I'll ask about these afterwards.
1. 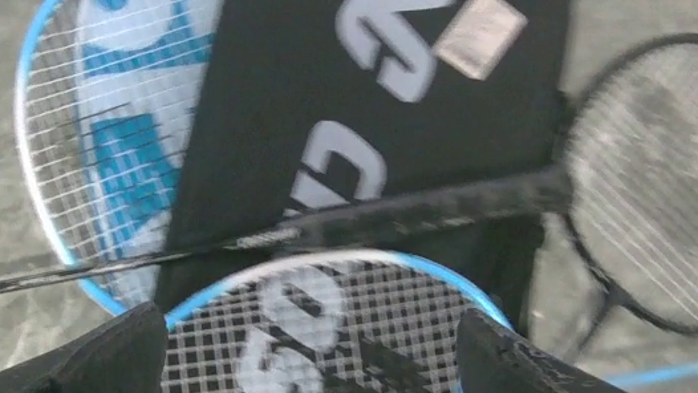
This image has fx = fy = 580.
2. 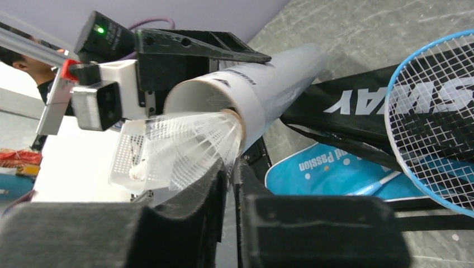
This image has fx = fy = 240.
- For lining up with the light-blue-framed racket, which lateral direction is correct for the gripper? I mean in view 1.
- Left.
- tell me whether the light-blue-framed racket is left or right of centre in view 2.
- Right.
